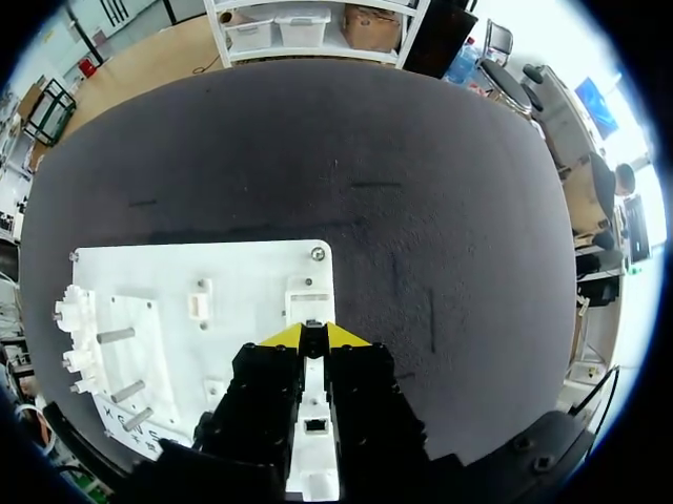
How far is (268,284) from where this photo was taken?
0.483 ft

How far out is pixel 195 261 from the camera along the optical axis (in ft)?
0.48

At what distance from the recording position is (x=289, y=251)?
0.15 m

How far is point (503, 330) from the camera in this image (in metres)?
0.16

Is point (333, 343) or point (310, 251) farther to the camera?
point (310, 251)

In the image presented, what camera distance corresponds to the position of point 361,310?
0.515 ft

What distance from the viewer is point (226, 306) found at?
0.467 ft

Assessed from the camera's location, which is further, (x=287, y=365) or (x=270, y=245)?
(x=270, y=245)

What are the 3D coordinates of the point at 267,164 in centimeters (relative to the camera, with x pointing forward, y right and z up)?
(17.0, -4.6, 6.6)

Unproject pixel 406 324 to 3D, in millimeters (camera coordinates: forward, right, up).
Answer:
(158, 64, -62)

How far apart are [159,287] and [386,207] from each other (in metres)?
0.19

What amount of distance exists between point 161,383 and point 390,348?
192 mm

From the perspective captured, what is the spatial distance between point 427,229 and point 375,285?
0.213 ft

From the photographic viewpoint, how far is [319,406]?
13.1 centimetres

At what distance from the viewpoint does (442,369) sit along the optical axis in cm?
15.3

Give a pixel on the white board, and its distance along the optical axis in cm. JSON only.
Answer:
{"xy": [247, 275], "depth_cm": 14.7}

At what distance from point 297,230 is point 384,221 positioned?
0.07 metres
